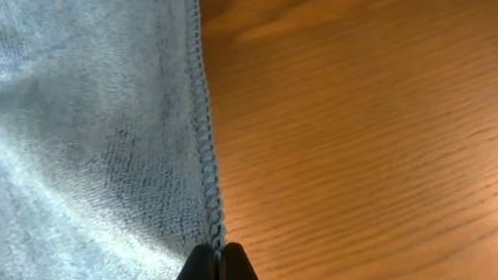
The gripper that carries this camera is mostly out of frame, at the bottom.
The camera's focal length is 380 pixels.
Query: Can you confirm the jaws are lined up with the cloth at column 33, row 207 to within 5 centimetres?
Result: no
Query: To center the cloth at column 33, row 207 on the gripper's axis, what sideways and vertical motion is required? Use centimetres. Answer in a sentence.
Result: The gripper should go 9.5 centimetres to the left and 4.5 centimetres down.
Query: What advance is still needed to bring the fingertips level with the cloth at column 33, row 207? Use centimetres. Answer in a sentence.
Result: That'd be 9.1 centimetres.
